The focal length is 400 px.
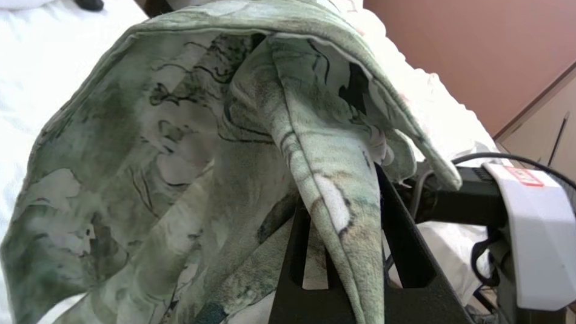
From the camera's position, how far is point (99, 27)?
37.89 inches

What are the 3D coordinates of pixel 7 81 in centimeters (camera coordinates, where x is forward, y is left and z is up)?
(71.4, 48.7, 13.9)

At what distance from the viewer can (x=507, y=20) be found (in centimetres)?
275.1

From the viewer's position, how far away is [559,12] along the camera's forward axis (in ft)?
8.597

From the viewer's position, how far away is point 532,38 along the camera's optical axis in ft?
8.952

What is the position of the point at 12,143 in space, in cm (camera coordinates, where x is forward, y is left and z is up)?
(63.0, 42.6, 2.8)

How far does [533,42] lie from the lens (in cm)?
273.7

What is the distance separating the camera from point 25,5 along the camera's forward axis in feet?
2.817

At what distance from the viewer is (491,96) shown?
2.966m

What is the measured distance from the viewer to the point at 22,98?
0.703 m

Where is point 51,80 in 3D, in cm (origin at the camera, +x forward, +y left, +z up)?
(76.9, 44.3, 15.2)

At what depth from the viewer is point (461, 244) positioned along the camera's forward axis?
1150mm
